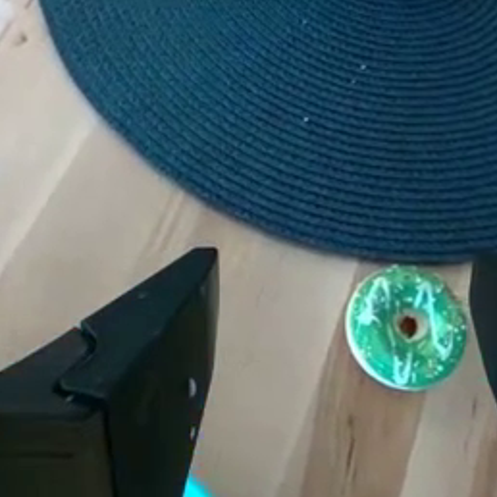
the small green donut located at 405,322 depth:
25.6cm.
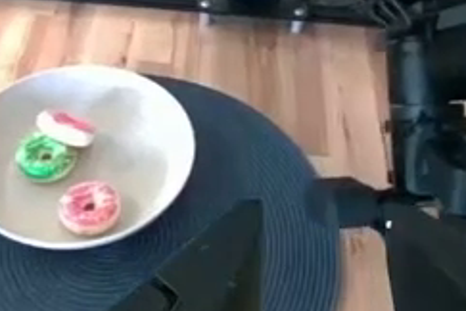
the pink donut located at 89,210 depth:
50.8cm.
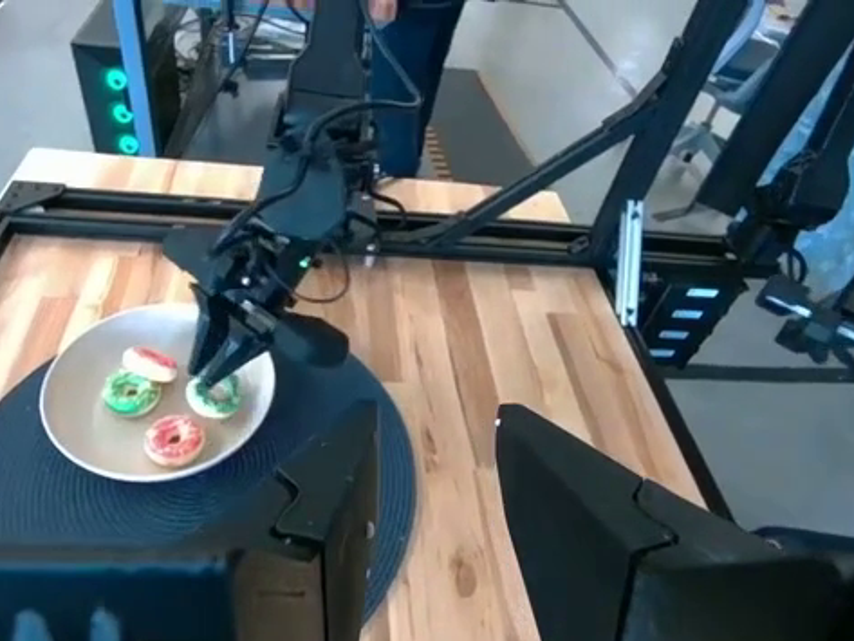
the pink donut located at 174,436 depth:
50.1cm.
